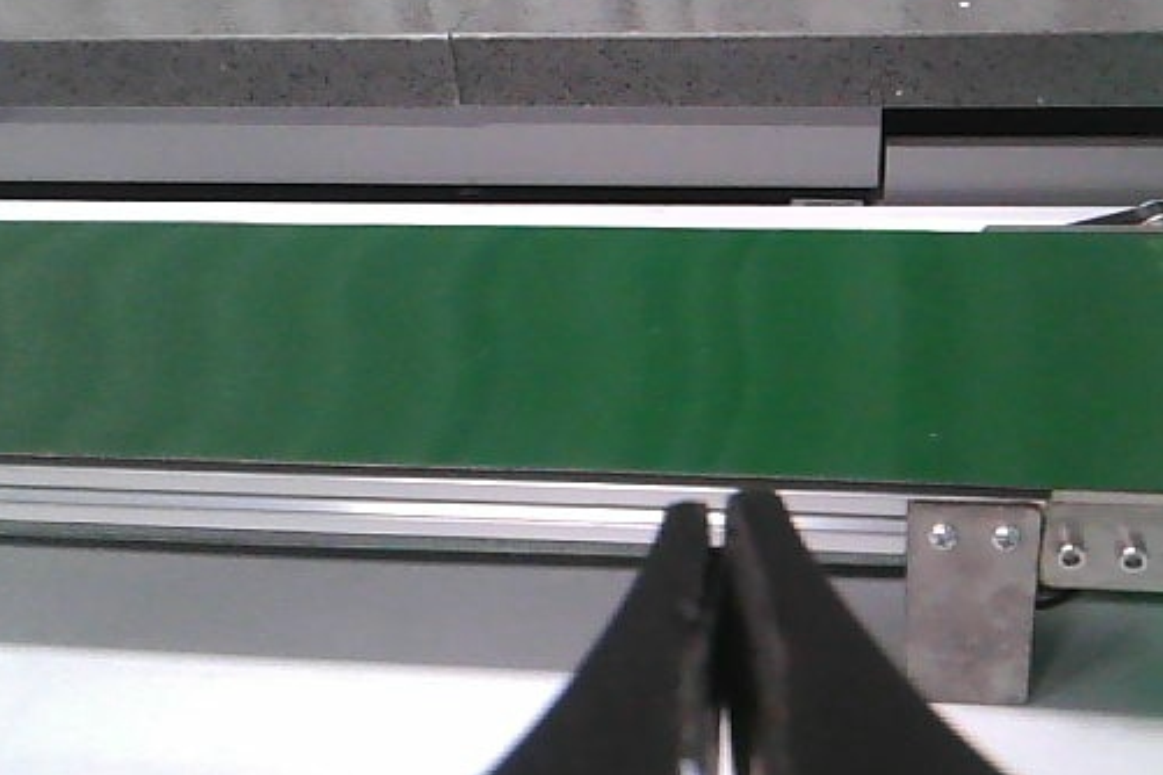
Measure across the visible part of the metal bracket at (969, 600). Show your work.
True size ≈ 3.3 cm
Edge pixels: (906, 597), (1033, 604)
Apparent size = sqrt((1033 - 906)^2 + (604 - 597)^2) = 127 px
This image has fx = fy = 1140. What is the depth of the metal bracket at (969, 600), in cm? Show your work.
Depth = focal length * true size / apparent size = 1140 * 3.3 / 127 = 29.6 cm
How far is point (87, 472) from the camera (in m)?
0.315
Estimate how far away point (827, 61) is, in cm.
56.6
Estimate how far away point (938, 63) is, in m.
0.560
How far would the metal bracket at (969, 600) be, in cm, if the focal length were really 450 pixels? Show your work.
Depth = focal length * true size / apparent size = 450 * 3.3 / 127 = 11.7 cm
